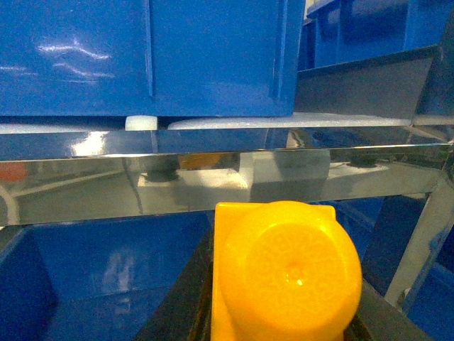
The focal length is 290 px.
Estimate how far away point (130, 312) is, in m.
0.551
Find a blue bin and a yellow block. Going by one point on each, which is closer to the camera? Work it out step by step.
Blue bin: pixel (357, 30), depth ≈ 42.2 cm
Yellow block: pixel (287, 280), depth ≈ 5.9 cm
Comparison: 5.9 < 42.2
Answer: yellow block
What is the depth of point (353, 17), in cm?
42.8
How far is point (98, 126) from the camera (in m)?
0.220
